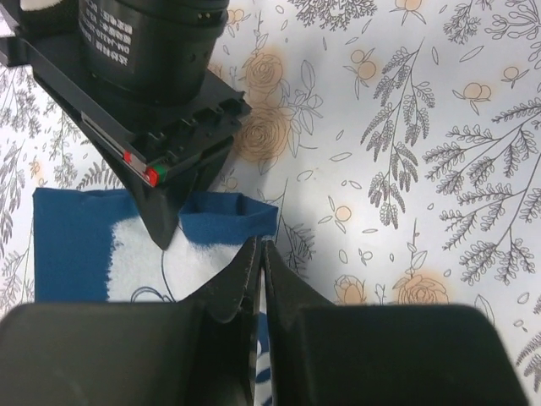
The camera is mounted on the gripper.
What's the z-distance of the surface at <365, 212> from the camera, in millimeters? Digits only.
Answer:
196
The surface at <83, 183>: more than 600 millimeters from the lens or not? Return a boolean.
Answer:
false
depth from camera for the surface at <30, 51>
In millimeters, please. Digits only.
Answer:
141
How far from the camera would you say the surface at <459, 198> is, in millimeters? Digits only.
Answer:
182
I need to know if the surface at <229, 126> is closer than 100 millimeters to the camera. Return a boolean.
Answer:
false
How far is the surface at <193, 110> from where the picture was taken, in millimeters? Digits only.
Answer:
158
